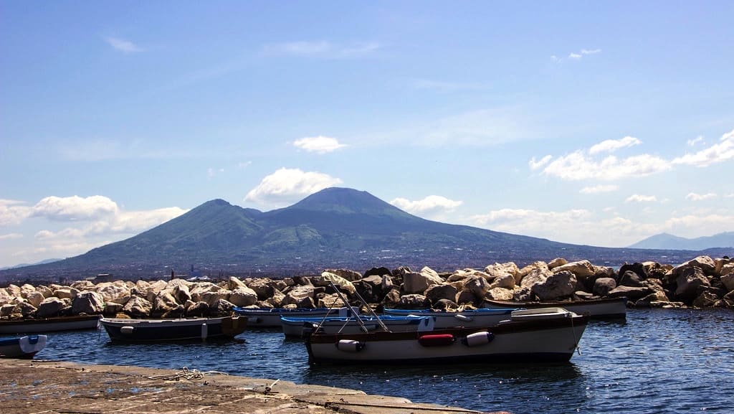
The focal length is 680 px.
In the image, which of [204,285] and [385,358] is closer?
[385,358]

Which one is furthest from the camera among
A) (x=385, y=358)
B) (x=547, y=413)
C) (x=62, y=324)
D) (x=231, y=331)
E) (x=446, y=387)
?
(x=62, y=324)

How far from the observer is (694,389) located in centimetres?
2055

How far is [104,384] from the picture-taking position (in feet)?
59.8

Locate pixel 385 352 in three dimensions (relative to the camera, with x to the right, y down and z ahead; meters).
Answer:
(0.68, 5.43, 25.36)

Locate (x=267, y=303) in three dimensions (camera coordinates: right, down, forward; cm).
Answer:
(-705, 683, 4797)

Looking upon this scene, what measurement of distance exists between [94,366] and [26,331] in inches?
949

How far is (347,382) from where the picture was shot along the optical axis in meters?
23.4

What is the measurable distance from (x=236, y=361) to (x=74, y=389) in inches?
492

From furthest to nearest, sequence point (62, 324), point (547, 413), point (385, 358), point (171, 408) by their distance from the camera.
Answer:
point (62, 324)
point (385, 358)
point (547, 413)
point (171, 408)

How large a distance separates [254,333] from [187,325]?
5.12m

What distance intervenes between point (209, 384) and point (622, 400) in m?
11.6

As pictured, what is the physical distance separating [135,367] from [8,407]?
775 centimetres

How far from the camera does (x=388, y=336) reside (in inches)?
995

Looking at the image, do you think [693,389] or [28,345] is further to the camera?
[28,345]

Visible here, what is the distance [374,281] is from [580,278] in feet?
47.3

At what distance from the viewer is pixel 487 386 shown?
70.1 feet

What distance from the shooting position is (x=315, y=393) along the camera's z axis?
54.7 feet

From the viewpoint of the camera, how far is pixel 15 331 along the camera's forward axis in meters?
42.9

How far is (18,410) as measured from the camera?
14.3 meters

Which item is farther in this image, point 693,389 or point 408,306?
point 408,306

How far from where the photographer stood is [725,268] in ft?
148

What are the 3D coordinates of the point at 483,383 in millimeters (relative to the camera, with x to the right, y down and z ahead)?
(3731, 5648, 21781)
